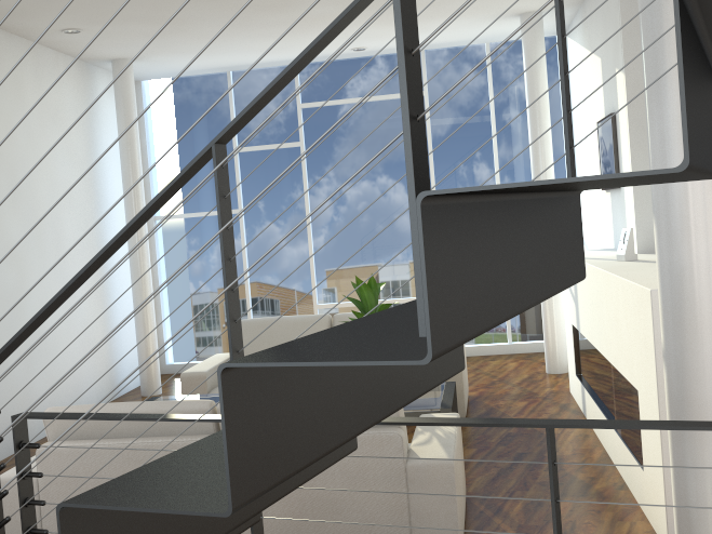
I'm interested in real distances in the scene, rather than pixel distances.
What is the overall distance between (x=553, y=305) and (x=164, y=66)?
11.0ft

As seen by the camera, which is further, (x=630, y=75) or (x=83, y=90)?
(x=83, y=90)

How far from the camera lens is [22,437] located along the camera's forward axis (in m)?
2.46

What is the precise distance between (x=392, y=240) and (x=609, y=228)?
215cm

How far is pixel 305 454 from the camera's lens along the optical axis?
1.23 meters

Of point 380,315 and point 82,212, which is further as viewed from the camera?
point 82,212

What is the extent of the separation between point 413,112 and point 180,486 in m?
0.55

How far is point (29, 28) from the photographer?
216 inches

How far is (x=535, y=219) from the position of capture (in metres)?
1.42

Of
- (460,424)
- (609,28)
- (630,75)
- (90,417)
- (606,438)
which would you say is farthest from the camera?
(609,28)

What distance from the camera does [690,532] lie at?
242 cm

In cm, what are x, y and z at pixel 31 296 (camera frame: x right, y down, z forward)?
(-192, 18, 559)

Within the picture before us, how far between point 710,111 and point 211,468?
0.81 m

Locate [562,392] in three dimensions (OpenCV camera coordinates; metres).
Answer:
(1.23, 0.75, 5.82)

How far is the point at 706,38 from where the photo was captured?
46.3 inches

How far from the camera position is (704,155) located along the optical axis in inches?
43.1

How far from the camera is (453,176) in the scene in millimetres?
7523

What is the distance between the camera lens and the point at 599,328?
433 cm

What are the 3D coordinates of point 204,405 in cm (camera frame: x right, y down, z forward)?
(-52, 47, 326)

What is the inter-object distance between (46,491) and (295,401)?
7.79 feet

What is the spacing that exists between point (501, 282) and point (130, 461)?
232 cm

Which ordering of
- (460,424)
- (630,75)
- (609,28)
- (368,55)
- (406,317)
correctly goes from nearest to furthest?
(406,317)
(460,424)
(630,75)
(609,28)
(368,55)

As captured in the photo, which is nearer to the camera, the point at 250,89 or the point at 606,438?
the point at 606,438
